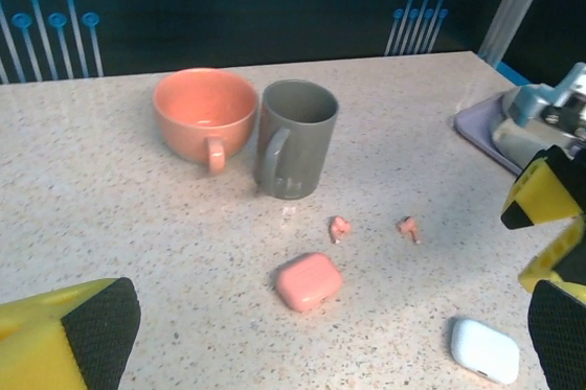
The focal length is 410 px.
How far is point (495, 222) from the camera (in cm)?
50.8
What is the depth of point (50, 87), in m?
0.541
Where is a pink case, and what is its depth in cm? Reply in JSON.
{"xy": [312, 278], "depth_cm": 37.7}
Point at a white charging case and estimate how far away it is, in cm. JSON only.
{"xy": [485, 350], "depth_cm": 35.5}
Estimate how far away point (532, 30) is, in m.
0.843
